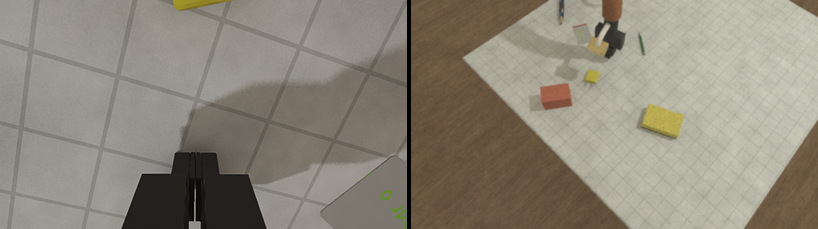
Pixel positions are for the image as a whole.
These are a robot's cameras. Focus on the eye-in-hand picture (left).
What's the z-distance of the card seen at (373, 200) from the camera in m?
around 0.151 m
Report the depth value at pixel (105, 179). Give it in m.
around 0.137 m
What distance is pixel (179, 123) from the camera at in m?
around 0.129 m
